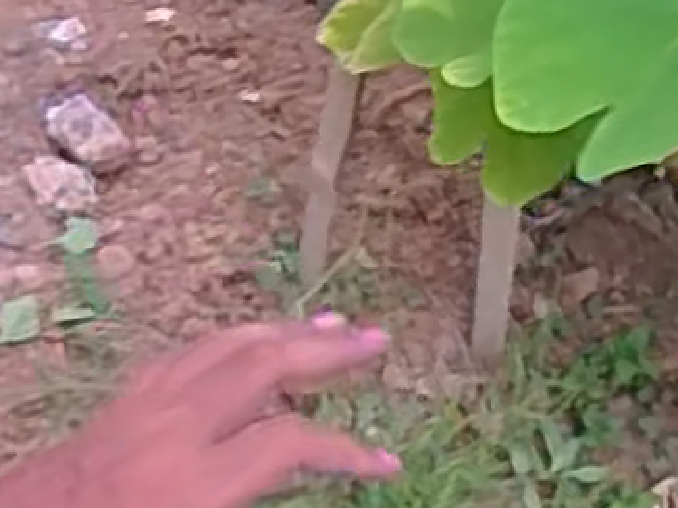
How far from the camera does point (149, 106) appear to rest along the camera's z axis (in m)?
0.67

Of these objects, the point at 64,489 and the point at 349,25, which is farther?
the point at 349,25

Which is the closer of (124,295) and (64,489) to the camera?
(64,489)

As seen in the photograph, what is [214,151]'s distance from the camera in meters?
0.63

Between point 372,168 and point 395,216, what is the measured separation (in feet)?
0.08

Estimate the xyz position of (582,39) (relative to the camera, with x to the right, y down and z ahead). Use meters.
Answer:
(0.070, -0.062, 0.367)

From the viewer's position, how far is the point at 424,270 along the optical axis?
1.926ft

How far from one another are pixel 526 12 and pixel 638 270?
271mm

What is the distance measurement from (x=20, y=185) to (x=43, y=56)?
3.05 inches

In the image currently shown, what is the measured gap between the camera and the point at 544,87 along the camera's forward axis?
14.22 inches

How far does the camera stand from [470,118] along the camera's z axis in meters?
0.41

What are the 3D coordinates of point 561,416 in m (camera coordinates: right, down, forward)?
(0.101, 0.074, 0.572)

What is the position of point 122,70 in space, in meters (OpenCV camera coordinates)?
(-0.112, -0.095, 0.678)

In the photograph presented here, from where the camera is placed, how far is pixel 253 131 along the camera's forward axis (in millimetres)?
622

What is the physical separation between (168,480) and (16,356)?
0.24 metres

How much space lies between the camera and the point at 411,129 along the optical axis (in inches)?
23.58

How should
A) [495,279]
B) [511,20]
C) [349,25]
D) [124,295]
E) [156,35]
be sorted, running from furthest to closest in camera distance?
1. [156,35]
2. [124,295]
3. [495,279]
4. [349,25]
5. [511,20]

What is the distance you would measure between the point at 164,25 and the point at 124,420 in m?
0.34

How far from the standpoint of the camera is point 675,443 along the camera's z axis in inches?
22.44

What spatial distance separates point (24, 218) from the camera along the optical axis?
0.63 meters

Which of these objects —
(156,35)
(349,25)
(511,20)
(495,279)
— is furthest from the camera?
(156,35)

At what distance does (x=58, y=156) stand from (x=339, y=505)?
0.23 meters
